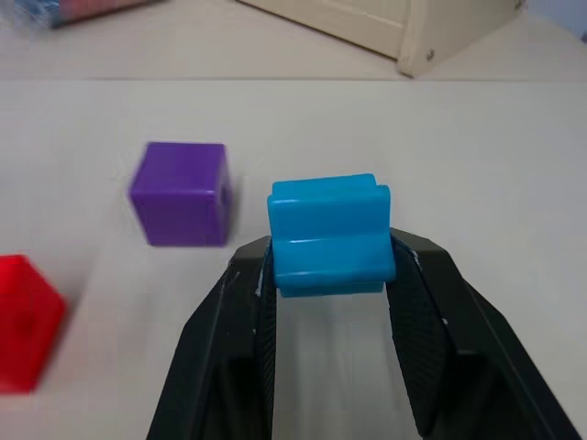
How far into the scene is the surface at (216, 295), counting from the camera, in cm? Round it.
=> ~7 centimeters
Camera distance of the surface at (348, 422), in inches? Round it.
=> ~4 inches
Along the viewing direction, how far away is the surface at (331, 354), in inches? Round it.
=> ~4 inches
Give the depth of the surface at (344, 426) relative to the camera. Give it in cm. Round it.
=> ~10 centimeters
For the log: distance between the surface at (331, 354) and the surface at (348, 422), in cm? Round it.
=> ~2 centimeters
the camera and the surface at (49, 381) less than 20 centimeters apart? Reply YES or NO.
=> YES
